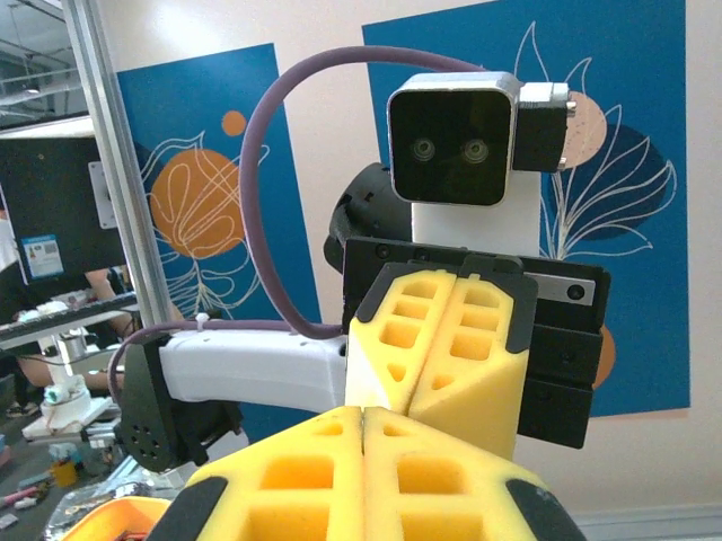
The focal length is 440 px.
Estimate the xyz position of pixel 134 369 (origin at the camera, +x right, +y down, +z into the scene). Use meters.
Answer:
(-0.182, 0.080, 0.358)

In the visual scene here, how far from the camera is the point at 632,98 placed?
592 millimetres

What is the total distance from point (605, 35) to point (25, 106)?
5.119 meters

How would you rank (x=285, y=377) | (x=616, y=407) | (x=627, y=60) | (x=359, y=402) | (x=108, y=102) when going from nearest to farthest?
(x=359, y=402) < (x=285, y=377) < (x=627, y=60) < (x=108, y=102) < (x=616, y=407)

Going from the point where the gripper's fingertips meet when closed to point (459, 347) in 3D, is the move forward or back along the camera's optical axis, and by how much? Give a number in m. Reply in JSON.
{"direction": "forward", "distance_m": 0.029}

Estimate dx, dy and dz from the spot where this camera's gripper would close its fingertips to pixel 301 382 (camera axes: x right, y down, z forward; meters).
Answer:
(-0.042, 0.046, 0.219)

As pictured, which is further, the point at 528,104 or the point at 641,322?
the point at 641,322

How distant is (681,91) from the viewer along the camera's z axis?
58.5 cm

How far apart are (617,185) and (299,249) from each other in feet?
1.516

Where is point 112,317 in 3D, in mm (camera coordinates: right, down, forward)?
(-471, 90, 842)

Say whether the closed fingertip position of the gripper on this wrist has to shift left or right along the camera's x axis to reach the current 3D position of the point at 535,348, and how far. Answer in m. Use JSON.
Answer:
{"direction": "right", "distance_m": 0.064}

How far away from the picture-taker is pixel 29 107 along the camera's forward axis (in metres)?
4.140

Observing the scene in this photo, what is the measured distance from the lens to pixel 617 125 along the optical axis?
600 millimetres

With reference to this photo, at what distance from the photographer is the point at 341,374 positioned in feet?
0.949

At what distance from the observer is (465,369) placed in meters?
0.112

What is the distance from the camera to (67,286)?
2.486 ft

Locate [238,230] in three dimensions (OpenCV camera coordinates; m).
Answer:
(-0.181, -0.060, 0.667)

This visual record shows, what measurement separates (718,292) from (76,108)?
16.320 feet

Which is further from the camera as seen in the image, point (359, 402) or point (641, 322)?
point (641, 322)

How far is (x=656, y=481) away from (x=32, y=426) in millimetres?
1388

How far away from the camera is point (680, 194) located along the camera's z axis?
61.1 cm

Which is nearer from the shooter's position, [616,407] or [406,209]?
[406,209]

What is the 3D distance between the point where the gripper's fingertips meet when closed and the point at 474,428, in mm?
30

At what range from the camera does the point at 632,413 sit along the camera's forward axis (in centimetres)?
67.7

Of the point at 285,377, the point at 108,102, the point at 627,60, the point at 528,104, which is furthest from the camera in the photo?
the point at 108,102

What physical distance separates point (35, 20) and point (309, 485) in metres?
5.056
